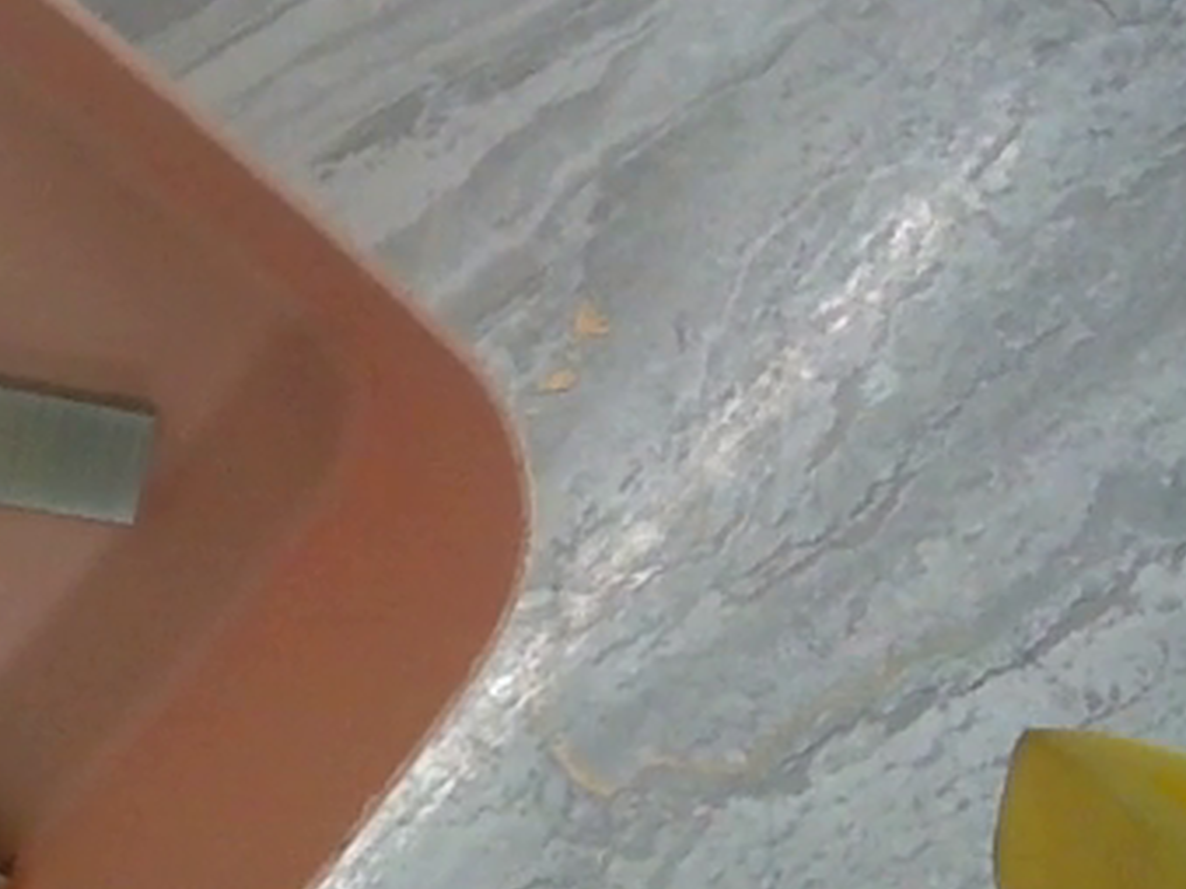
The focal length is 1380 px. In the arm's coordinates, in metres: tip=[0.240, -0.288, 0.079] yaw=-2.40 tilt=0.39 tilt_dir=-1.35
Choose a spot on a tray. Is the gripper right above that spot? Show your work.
Tray: pixel (460, 505)
Where the gripper would land: (418, 674)
Offset right in the picture ≈ 0.004 m
Offset up in the picture ≈ 0.012 m
Picture right, in the arm's axes = (cos(yaw), sin(yaw)) = (cos(-2.40), sin(-2.40)) = (-0.737, -0.675)
Picture up, in the arm's axes = (-sin(yaw), cos(yaw)) = (0.675, -0.737)
Move = offset right × picture right + offset up × picture up = 0.004 × (-0.737, -0.675) + 0.012 × (0.675, -0.737) = (0.005, -0.012) m
Goal = tip + move = (0.240, -0.288) + (0.005, -0.012) = (0.245, -0.300) m
Distance to move = √(0.005² + (-0.012)²) = 0.013 m
Lined up (within 0.02 m)? 0.013 < 0.02, so yes
